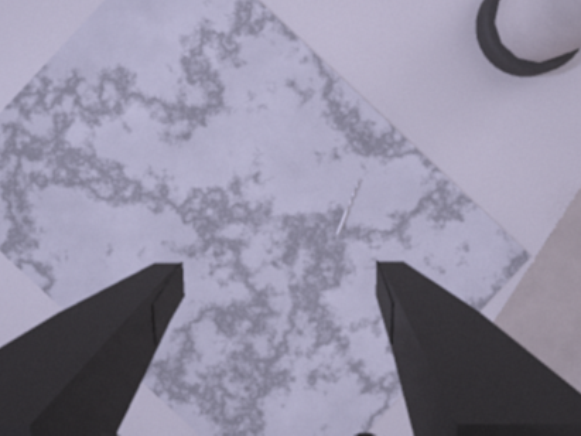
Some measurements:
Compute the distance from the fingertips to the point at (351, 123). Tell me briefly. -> Distance from the fingertips to the point at (351, 123): 28.8 cm.
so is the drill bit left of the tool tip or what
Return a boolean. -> false
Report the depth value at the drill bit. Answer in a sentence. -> The drill bit lies at roughly 42.3 cm from the camera.
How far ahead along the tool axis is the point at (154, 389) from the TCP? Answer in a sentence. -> Along where the gripper points, the separation between its tips and the point at (154, 389) is 24.2 cm.
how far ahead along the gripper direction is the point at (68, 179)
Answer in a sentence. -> The remaining forward travel before the fingers are even with the point at (68, 179) is 27.3 cm.
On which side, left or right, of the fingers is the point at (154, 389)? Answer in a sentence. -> For alignment with the point at (154, 389), the direction of travel is left.
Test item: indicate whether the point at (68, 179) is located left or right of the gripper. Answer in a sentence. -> To line up with the point at (68, 179), the gripper must shift left.
